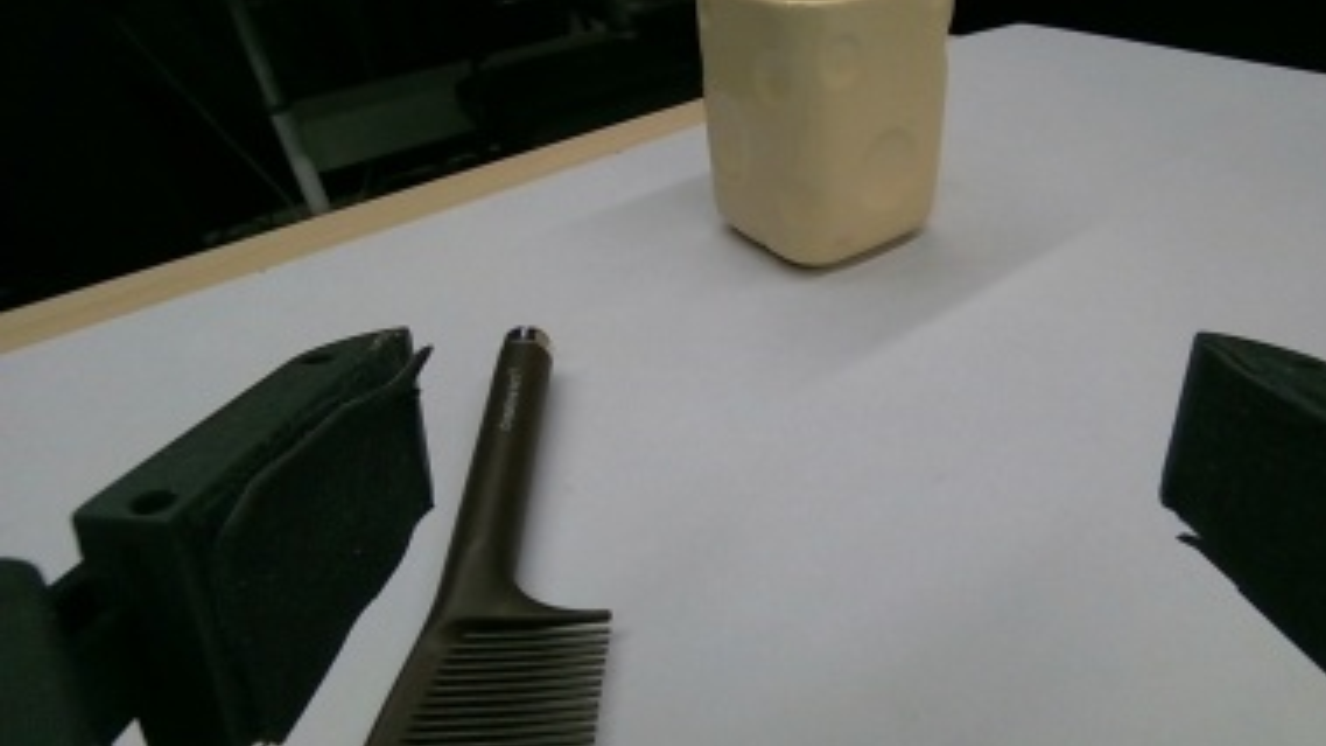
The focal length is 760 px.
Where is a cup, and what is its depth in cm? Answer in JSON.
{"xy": [820, 22], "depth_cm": 26.1}
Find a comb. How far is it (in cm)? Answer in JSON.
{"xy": [498, 691], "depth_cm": 17.4}
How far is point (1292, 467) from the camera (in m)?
0.07
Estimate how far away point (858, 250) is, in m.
0.32
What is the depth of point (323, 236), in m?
0.43
